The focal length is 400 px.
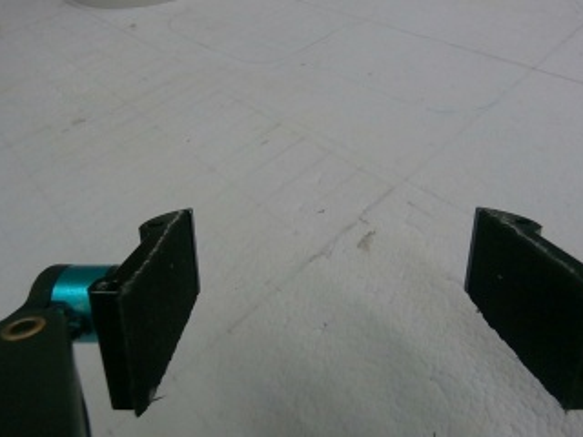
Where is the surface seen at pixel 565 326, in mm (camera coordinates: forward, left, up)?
(69, -48, -19)

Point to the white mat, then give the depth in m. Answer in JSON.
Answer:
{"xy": [288, 137], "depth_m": 0.214}

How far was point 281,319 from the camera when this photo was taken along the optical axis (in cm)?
14.2

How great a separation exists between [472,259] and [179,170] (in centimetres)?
15.2

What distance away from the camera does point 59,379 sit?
5.2cm

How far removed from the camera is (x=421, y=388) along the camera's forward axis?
0.12 m

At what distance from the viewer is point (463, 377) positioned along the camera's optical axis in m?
0.12

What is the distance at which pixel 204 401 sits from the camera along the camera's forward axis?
12.5 centimetres

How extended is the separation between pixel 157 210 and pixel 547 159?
0.596ft

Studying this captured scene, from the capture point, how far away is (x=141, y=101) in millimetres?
258

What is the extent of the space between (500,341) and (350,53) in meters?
0.21

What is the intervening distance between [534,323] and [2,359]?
0.09m

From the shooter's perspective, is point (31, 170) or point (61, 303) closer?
point (61, 303)

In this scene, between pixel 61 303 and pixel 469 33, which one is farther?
pixel 469 33

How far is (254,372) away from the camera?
130mm

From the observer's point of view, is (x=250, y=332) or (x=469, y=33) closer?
(x=250, y=332)

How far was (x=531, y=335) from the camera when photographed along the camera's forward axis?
79mm

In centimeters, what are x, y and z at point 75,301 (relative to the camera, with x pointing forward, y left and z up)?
(7.3, 4.0, -1.5)
